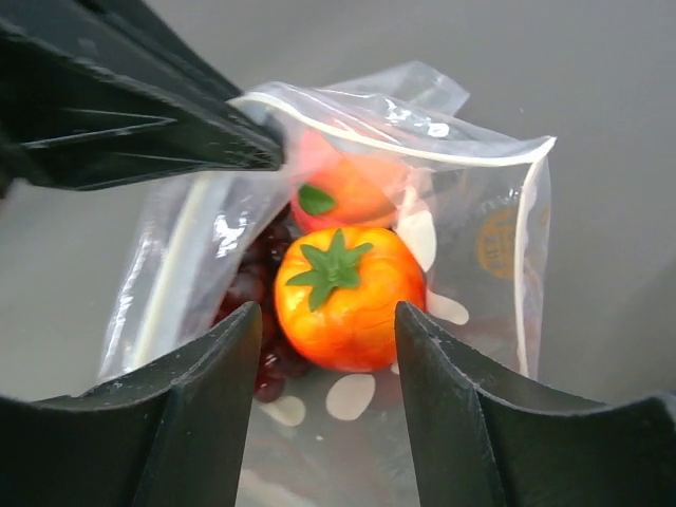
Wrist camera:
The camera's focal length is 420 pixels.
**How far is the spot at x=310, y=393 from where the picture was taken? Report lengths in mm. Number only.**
246

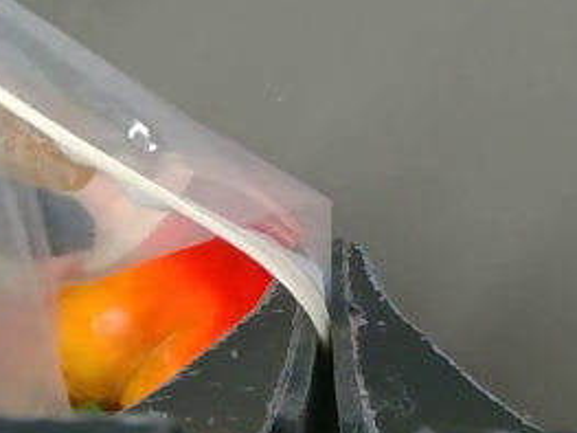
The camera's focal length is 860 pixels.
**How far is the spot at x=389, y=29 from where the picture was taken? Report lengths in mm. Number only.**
365

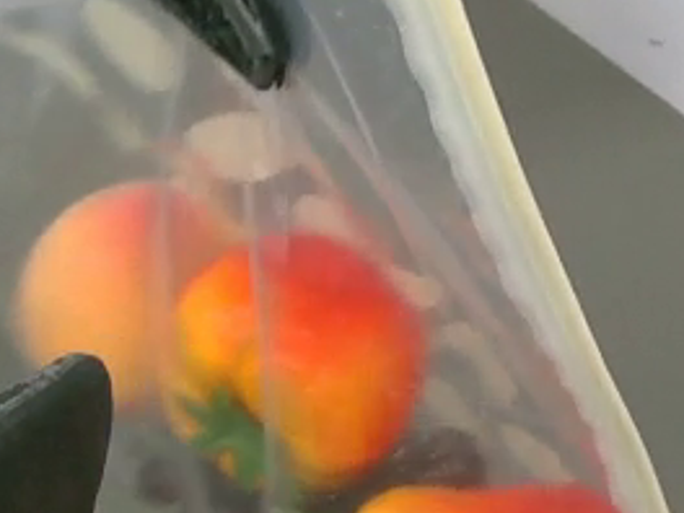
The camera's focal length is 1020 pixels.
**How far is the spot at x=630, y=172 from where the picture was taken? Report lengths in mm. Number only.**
697

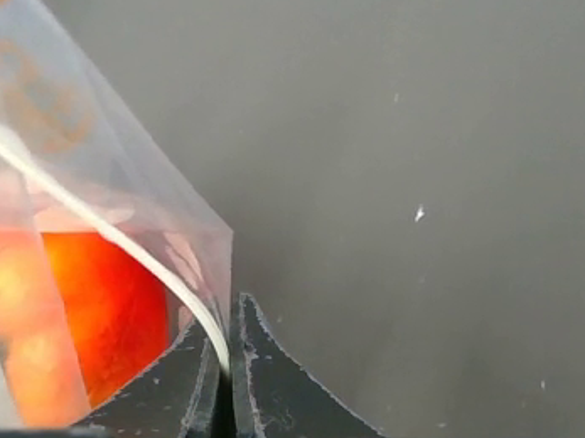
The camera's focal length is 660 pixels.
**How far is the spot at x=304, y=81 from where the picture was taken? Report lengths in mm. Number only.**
323

